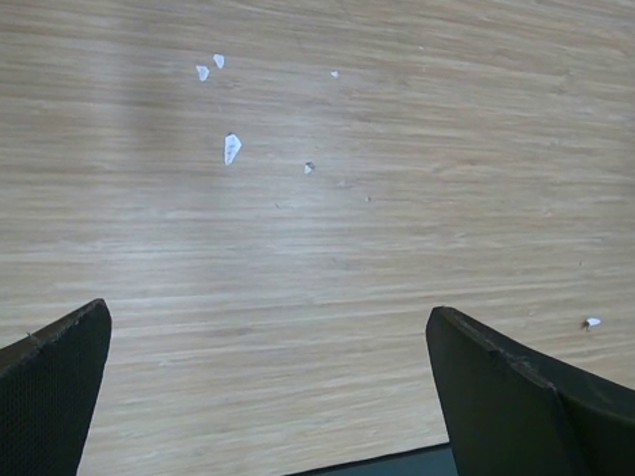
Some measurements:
- estimated 3D distance, pixel (506, 139) to pixel (569, 130) (centimeters): 5.6
- distant one of pixel (600, 208), pixel (273, 37): pixel (600, 208)
- distance between pixel (15, 128) and pixel (86, 82) (centimeters): 3.9
- lens-to-pixel (569, 130) distance (centimeters): 38.1
- pixel (388, 163) or pixel (86, 82) farther away: pixel (388, 163)
- pixel (15, 128) z-depth (centimeters): 23.7
- sensor-to-pixel (506, 139) distance (centimeters): 35.9
- 3D distance between pixel (600, 208) and pixel (388, 163) (centimeters): 19.6
